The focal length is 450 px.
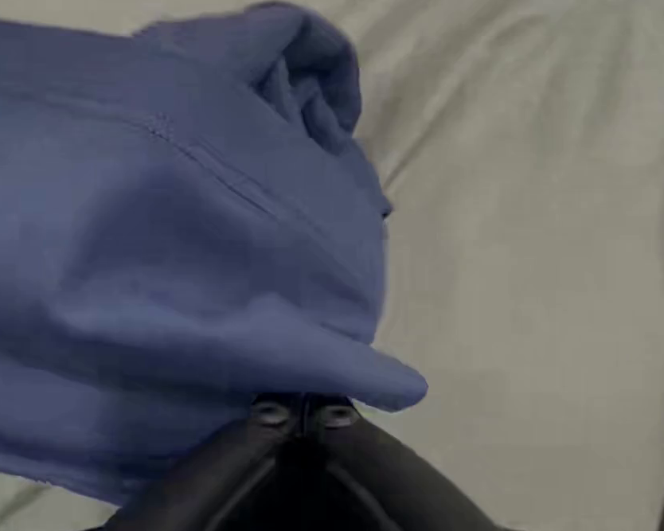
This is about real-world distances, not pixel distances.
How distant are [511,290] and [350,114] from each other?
78mm

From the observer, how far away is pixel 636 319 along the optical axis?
135 millimetres

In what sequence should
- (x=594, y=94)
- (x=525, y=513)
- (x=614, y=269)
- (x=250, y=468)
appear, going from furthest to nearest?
(x=594, y=94)
(x=614, y=269)
(x=525, y=513)
(x=250, y=468)

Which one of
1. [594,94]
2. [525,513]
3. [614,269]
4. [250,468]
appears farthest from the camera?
[594,94]

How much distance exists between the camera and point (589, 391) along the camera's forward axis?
12.7cm

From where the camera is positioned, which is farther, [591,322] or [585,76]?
[585,76]

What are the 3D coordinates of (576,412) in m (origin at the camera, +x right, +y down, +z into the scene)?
(0.075, 0.048, 0.125)

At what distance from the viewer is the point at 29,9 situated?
0.545 feet

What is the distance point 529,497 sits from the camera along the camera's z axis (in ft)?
0.384

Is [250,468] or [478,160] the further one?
[478,160]

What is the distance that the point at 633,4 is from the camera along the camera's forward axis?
0.186 m

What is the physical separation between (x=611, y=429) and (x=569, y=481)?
0.021 m

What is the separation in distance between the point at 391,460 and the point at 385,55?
0.466 ft

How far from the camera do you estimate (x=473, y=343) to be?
0.427 feet

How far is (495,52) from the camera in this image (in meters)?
0.164

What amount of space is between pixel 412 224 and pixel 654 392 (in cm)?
10.4

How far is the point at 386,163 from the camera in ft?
0.479

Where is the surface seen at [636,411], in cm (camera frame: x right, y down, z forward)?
(10.0, 5.2, 12.5)

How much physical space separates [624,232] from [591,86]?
0.219 ft

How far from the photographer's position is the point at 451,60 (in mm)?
161

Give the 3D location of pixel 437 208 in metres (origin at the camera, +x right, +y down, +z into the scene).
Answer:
(0.034, -0.018, 0.142)

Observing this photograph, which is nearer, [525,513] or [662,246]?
[525,513]

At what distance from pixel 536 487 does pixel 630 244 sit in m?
0.090
